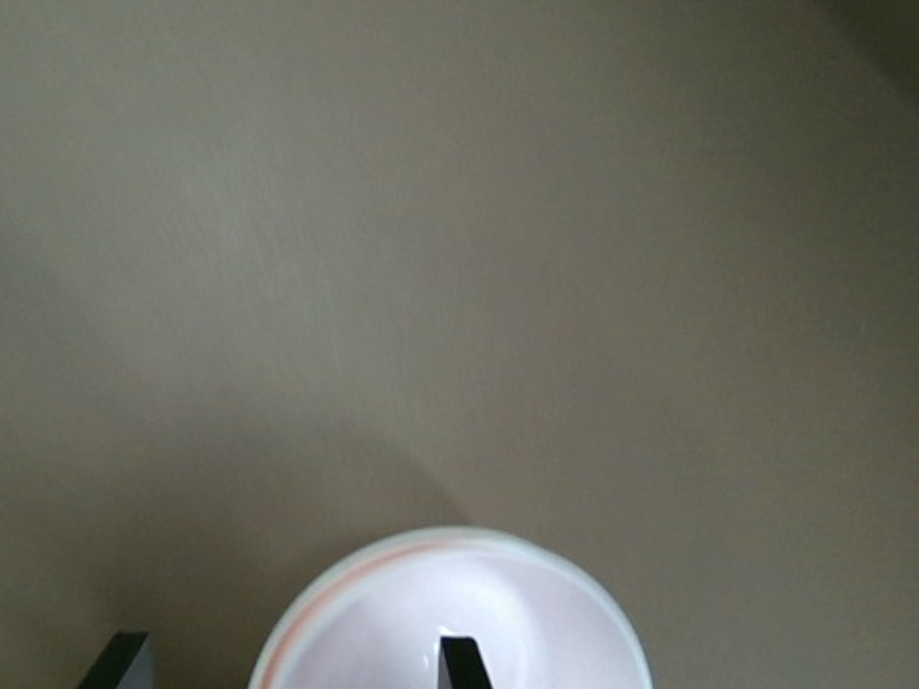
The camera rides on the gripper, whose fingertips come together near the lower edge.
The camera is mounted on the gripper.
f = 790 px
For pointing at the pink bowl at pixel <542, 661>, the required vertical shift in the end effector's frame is down.
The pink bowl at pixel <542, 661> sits 4.7 in from the gripper's fingertips.
